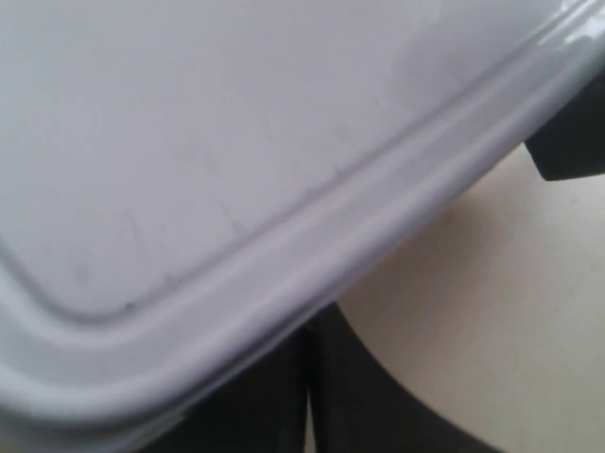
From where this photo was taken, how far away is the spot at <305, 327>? 10.1 centimeters.
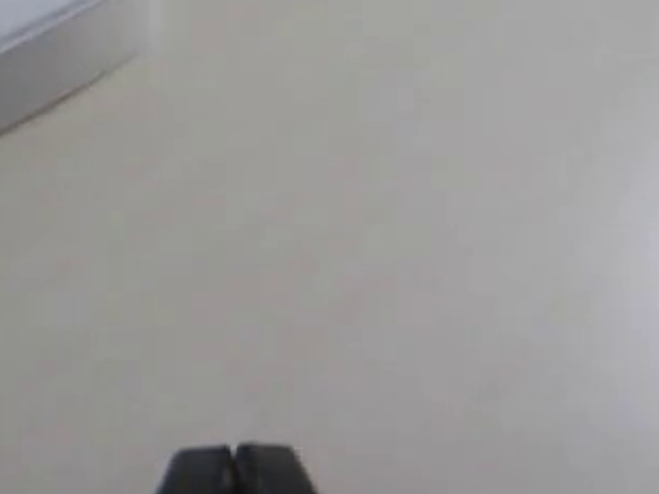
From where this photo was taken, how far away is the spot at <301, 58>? 65.0 centimeters.
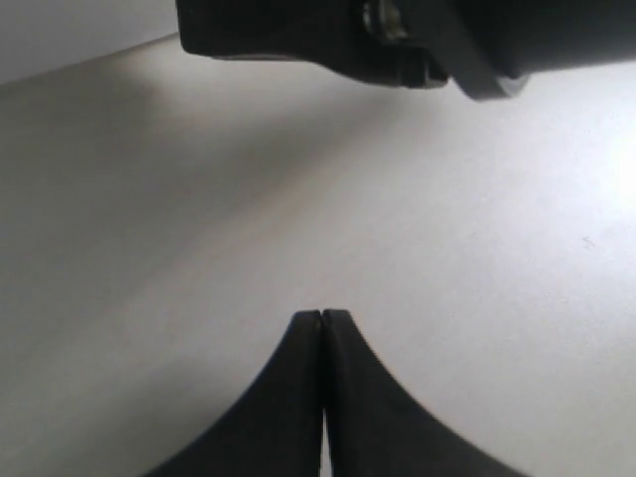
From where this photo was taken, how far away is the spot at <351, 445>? 6.5 centimeters.
